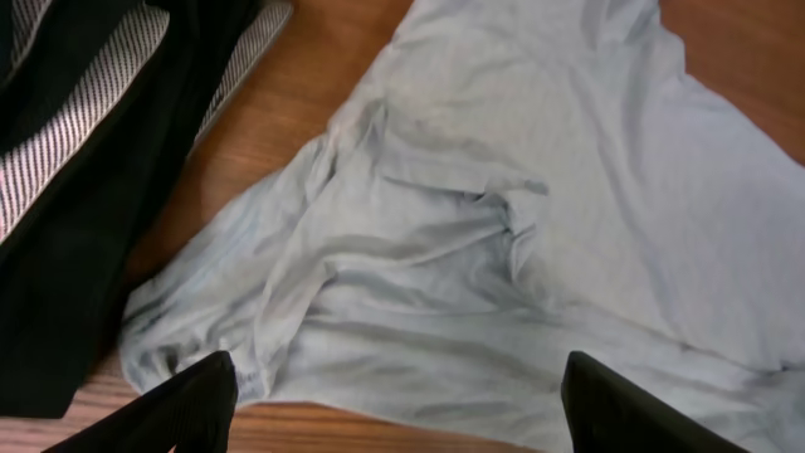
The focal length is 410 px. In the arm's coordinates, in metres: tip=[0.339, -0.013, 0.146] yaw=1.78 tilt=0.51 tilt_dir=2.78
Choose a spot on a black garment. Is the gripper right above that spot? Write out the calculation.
Black garment: pixel (68, 244)
Where the gripper would land: (325, 273)
Gap right in the image: about -0.106 m
Gap up in the image: about 0.024 m
Image right, in the arm's axes = (cos(yaw), sin(yaw)) = (cos(1.78), sin(1.78)) = (-0.208, 0.978)
Image up, in the arm's axes = (-sin(yaw), cos(yaw)) = (-0.978, -0.208)
Move = gap right * image right + gap up * image up = -0.106 * (-0.208, 0.978) + 0.024 * (-0.978, -0.208) = (-0.001, -0.109) m
Target = tip + move = (0.339, -0.013) + (-0.001, -0.109) = (0.338, -0.122) m
Distance to move = sqrt((-0.001)^2 + (-0.109)^2) = 0.109 m
Lined up (within 0.02 m)? 0.109 >= 0.02, so no
